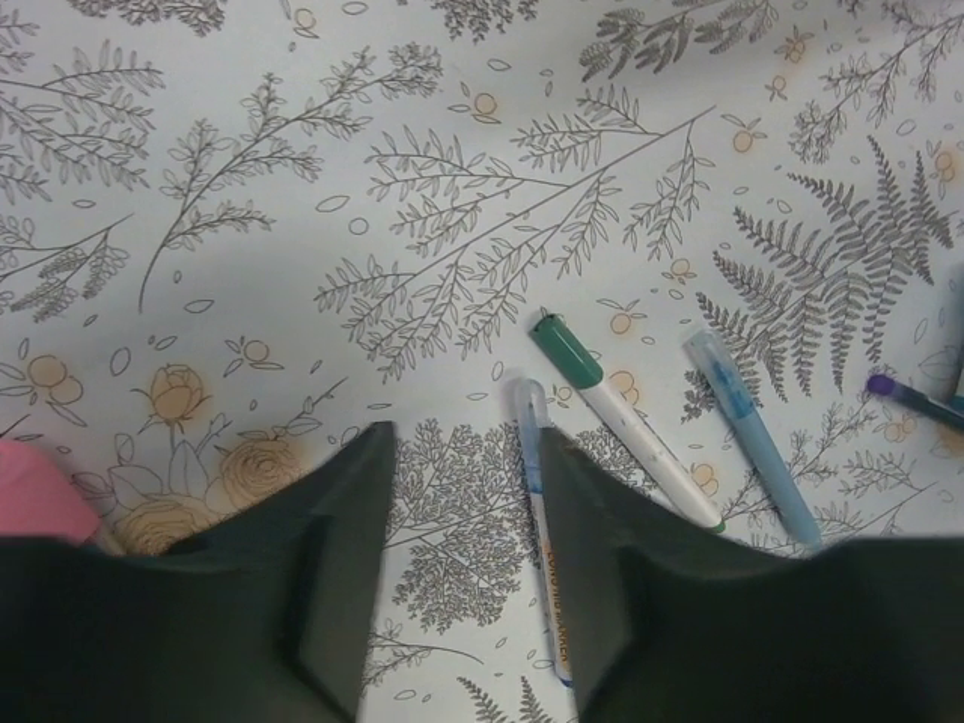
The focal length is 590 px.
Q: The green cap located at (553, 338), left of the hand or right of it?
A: That's right.
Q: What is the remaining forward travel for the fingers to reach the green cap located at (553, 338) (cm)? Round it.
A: 7 cm in the pointing direction.
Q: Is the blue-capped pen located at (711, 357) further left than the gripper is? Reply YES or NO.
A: NO
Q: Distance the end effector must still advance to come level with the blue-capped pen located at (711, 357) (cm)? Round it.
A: 7 cm from the fingertips.
